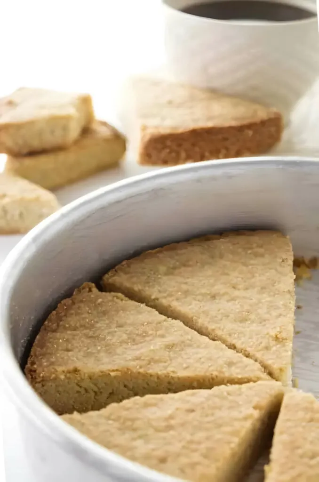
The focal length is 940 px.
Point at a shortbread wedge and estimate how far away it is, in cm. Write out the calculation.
Position in the image: (123, 355)
Opposite edges: (31, 350), (262, 370)
Apparent size = √((262 − 31)² + (370 − 350)²) = 232 px
True size ≈ 9.0 cm
Depth = focal length × true size / apparent size = 940 × 9.0 / 232 = 36.5 cm
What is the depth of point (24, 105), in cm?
51.4
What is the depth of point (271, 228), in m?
0.44
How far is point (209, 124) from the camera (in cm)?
50.1
